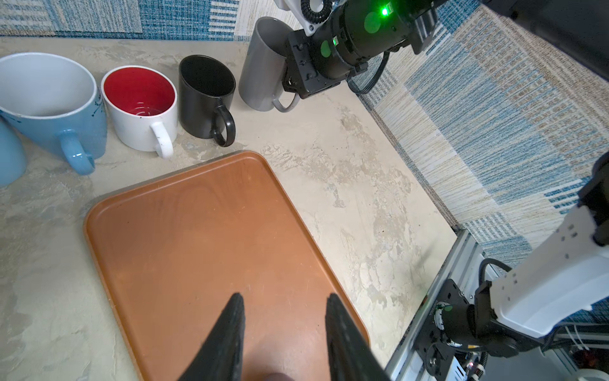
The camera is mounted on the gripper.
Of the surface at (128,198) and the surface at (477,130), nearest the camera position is the surface at (128,198).
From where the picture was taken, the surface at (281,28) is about 34.3 cm away.
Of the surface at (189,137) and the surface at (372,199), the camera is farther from the surface at (372,199).
